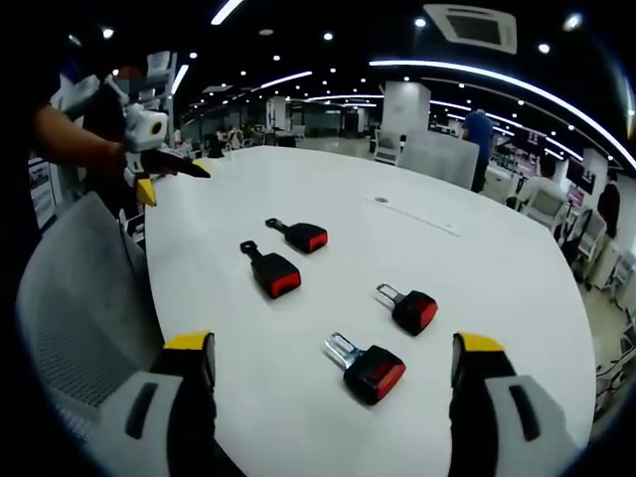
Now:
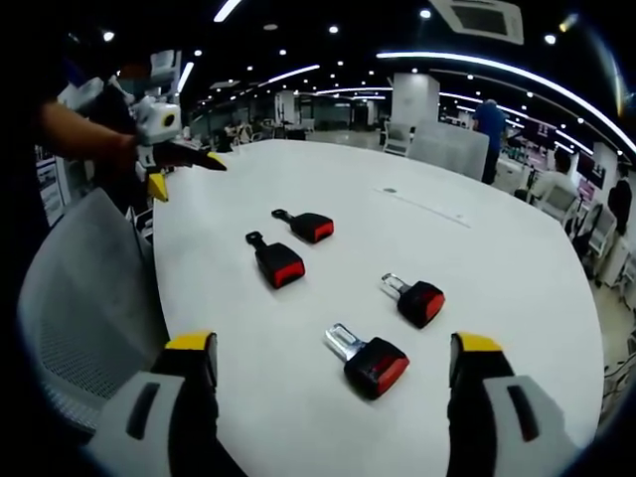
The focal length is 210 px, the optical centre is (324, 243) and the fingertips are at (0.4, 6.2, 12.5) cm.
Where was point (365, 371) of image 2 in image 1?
[364, 378]
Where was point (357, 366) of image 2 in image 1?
[356, 373]
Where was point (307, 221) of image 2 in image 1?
[301, 231]
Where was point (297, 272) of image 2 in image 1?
[294, 283]
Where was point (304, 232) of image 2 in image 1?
[299, 242]
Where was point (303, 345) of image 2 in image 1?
[301, 354]
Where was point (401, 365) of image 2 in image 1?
[399, 371]
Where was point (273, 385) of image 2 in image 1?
[273, 392]
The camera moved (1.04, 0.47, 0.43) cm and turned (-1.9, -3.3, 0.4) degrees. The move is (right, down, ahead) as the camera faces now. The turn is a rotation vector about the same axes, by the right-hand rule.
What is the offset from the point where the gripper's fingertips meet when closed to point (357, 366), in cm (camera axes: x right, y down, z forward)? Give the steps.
Match in image 1: (356, 373)
Lens distortion: large, but it has little effect on this depth
Without the rotation = (356, 373) rotated by (1.9, 3.3, -0.4) degrees = (369, 365)
Parallax in x = 369 − 357 = 12 px
Pixels from centre = 369 − 324 = 45 px
Depth = (focal length × move right − pixels from centre × move ahead) ÷ parallax = (210 × 1.04 − 45 × 0.43) ÷ 12 = (218.4 − 19.35) ÷ 12 = 199.05 ÷ 12 = 16.6 cm
Right of the camera ≈ 2.9 cm
Down from the camera ≈ 11.1 cm
From the fingertips = (right, down, depth) − fingertips = (2.9, 11.1, 16.6) − (0.4, 6.2, 12.5) = (2.5, 4.9, 4.1) cm
Would the fingertips close on that exact spot? no
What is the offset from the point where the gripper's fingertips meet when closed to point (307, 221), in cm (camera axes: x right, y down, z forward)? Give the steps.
Match in image 1: (301, 231)
Lens distortion: small
Without the rotation = (301, 231) rotated by (1.9, 3.3, -0.4) degrees = (313, 224)
Parallax in x = 313 − 307 = 6 px, too small to triangulate
Depth by eye ≈ 35.8 cm
Right of the camera ≈ -3.0 cm
Down from the camera ≈ -3.9 cm
From the fingertips = (right, down, depth) − fingertips = (-3.0, -3.9, 35.8) − (0.4, 6.2, 12.5) = (-3.4, -10.1, 23.3) cm
Would the fingertips close on that exact spot? no
